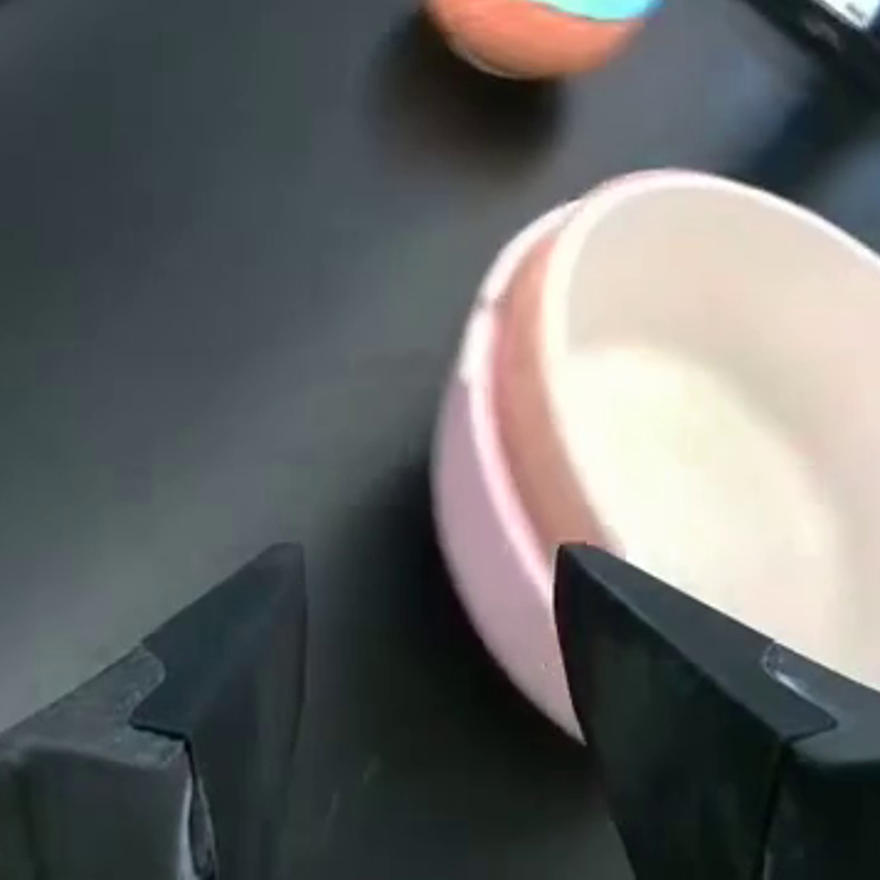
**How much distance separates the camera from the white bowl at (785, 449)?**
Roughly 262 millimetres.

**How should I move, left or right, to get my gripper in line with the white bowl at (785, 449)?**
Right.

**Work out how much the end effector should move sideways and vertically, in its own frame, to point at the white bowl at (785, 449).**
Right: 131 millimetres and down: 36 millimetres.

